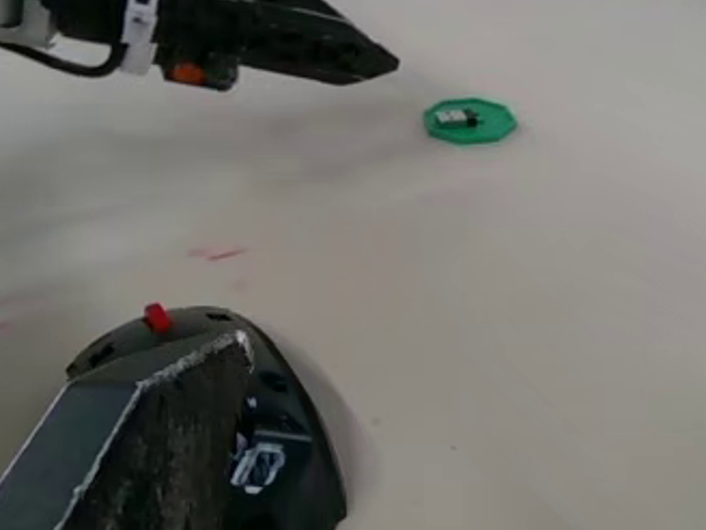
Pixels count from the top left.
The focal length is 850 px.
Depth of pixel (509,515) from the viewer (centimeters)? Looks like 22.5 cm.
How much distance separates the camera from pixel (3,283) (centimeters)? The camera is 33.9 cm from pixel (3,283).
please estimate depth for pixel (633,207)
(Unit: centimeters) 35.7 cm, roughly.
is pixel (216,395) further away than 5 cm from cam Yep.
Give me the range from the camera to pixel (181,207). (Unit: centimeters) Around 37.6 cm.
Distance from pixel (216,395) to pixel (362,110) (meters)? Just about 0.374 m.
